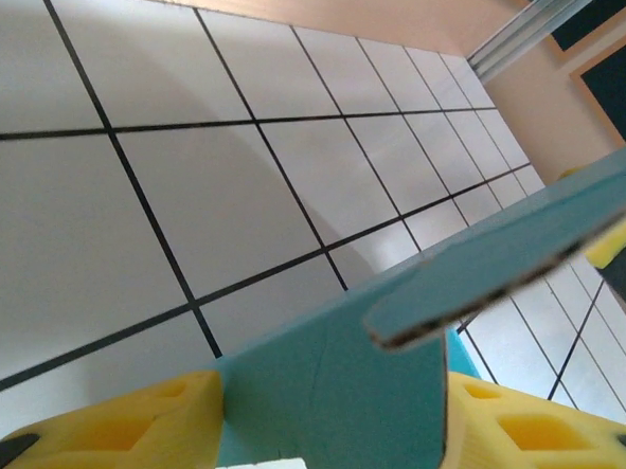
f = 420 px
The spot at pixel (88, 100) appears at a camera distance of 0.217 metres.
The spot at pixel (317, 87) sits 0.355 metres from the camera.
The camera sees the spot at pixel (618, 249) at a depth of 0.184 metres.
The extra depth of the spot at pixel (609, 139) over the spot at pixel (234, 419) is 0.498 metres.
Of the spot at pixel (262, 162) and the spot at pixel (498, 428), the one farther from the camera is the spot at pixel (262, 162).
A string stretched from the spot at pixel (317, 87) to the spot at pixel (618, 249) would measure 0.253 metres.
The direct distance between the spot at pixel (498, 428) and the spot at pixel (234, 419) works out to 0.060 metres.
From the spot at pixel (262, 162) to the spot at pixel (609, 139) it is 0.573 metres.
